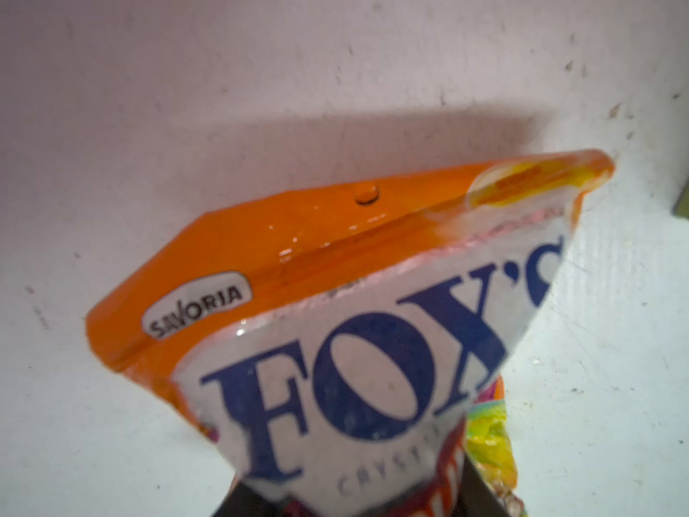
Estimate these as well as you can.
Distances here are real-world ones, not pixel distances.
Pixel column 127, row 53 and pixel column 637, row 344 sit about 20.0 cm from each other.
The image puts pixel column 637, row 344 at a depth of 11.0 cm.
Pixel column 120, row 429 sits 13.6 cm from the camera.
Between pixel column 462, row 442 and pixel column 127, row 53, the more distant from the lens is pixel column 127, row 53.
